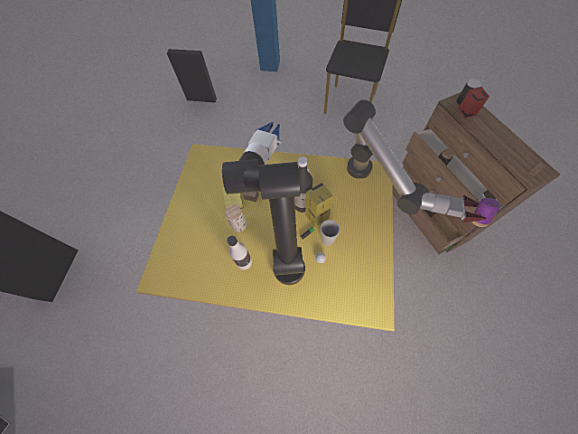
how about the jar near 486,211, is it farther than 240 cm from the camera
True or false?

False

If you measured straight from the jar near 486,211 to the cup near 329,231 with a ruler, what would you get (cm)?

55 cm

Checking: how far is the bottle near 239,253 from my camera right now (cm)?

97 cm

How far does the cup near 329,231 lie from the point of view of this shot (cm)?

113 cm

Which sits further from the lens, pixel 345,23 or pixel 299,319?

Pixel 345,23

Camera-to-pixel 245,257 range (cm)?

101 cm

